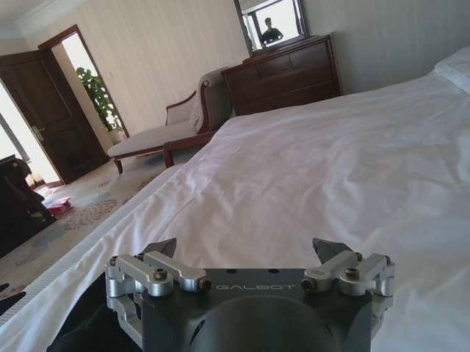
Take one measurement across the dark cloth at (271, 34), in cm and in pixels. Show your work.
Actual size ≈ 22.0 cm
Opposite edges: (261, 40), (279, 31)
Size in pixels = √((279 - 261)² + (40 - 31)²) = 20 px
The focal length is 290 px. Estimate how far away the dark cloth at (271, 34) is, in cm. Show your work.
Depth = focal length · actual size / size in pixels = 290 · 22.0 / 20 = 319.0 cm
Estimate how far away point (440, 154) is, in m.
0.655
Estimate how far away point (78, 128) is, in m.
4.821
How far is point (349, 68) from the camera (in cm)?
309.2
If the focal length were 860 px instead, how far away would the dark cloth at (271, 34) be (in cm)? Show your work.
Depth = focal length · actual size / size in pixels = 860 · 22.0 / 20 = 946.0 cm
